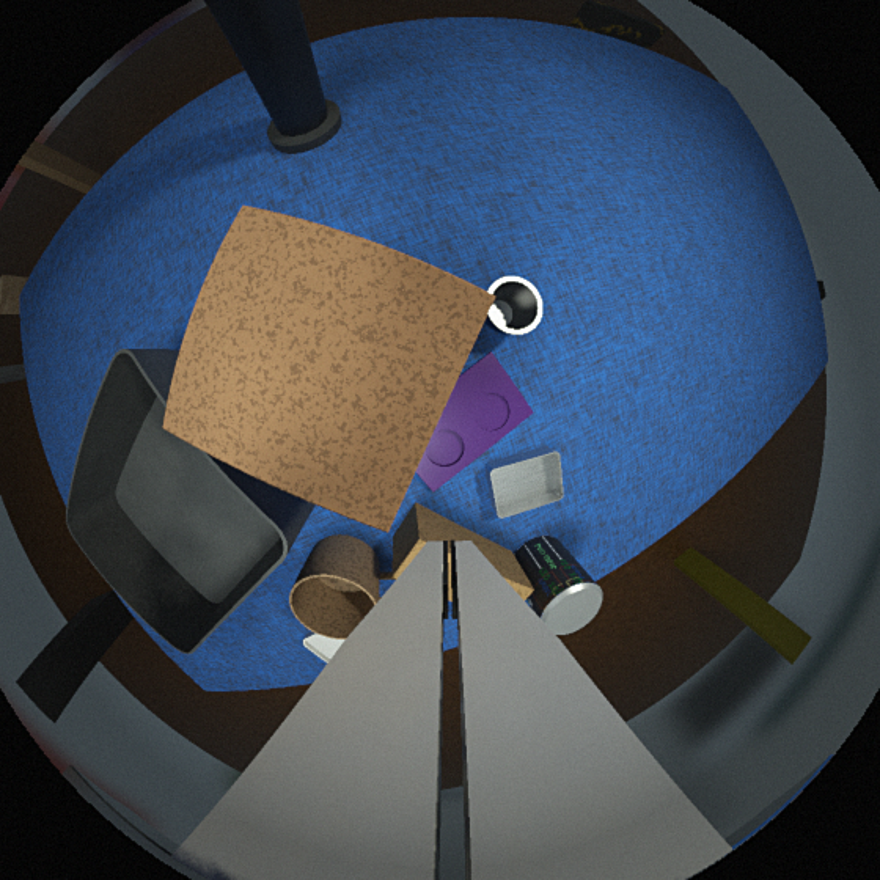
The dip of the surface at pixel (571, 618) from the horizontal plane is 0 deg.
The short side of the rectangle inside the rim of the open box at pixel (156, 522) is 234 millimeters.
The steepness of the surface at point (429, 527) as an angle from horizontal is 90 deg.
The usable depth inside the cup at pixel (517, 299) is 48 millimeters.
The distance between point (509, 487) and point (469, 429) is 85 millimeters.
